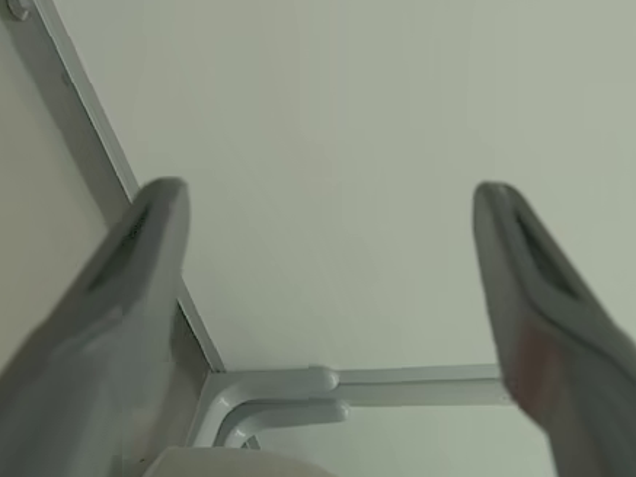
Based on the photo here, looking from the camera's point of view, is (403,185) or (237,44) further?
(403,185)

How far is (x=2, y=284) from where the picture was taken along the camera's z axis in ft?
2.356

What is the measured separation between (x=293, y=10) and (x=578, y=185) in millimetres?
350

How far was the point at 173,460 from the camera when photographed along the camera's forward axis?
751 millimetres

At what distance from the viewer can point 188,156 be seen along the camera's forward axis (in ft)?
2.603

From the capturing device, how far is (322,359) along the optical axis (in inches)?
38.86

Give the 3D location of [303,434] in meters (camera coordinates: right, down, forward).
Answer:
(-0.019, 0.292, 1.106)

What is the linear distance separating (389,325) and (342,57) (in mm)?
381

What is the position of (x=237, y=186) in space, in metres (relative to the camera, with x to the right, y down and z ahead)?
(-0.090, -0.062, 0.811)

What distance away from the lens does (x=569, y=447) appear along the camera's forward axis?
0.248ft

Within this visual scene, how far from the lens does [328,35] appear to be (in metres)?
0.671

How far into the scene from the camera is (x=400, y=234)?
82.3 centimetres

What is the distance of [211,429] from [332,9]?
2.013 ft

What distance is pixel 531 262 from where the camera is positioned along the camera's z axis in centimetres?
8.7

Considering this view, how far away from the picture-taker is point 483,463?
1.085 metres

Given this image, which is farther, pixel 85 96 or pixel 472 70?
pixel 85 96

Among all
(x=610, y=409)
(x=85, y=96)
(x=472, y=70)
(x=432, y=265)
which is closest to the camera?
(x=610, y=409)

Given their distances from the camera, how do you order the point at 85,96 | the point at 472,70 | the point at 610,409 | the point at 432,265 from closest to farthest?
the point at 610,409 < the point at 472,70 < the point at 85,96 < the point at 432,265

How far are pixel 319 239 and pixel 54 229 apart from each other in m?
0.305

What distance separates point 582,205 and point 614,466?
2.429 feet

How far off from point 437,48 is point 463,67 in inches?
1.28

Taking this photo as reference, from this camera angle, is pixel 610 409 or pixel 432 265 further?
pixel 432 265

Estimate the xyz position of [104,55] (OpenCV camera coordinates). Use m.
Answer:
(-0.223, -0.193, 0.723)
